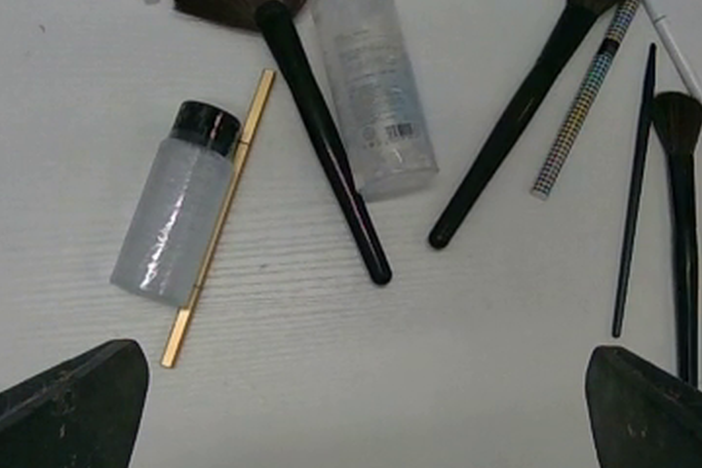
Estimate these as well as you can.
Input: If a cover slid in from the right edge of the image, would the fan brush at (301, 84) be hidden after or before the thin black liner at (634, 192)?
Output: after
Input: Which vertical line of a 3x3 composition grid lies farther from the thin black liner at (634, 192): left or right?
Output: left
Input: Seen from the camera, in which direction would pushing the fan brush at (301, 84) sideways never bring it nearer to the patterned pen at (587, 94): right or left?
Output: left
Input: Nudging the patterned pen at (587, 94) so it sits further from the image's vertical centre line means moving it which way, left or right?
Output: right
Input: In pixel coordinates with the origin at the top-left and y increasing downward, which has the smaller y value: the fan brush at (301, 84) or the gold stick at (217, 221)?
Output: the fan brush
